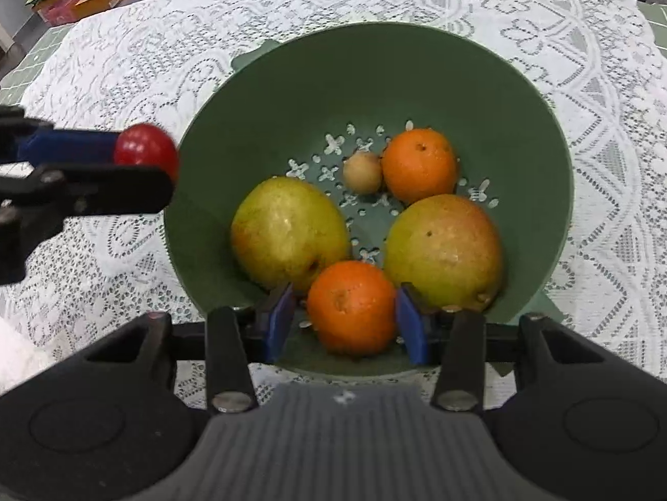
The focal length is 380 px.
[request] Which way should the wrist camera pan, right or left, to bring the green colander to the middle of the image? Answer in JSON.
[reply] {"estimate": "right"}
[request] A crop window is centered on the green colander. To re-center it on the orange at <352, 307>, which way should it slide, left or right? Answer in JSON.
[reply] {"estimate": "left"}
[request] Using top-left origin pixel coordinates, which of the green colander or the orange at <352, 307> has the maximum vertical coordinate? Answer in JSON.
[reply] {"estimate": "the orange"}
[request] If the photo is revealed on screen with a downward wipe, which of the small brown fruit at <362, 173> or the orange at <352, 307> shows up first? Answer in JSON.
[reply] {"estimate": "the small brown fruit"}
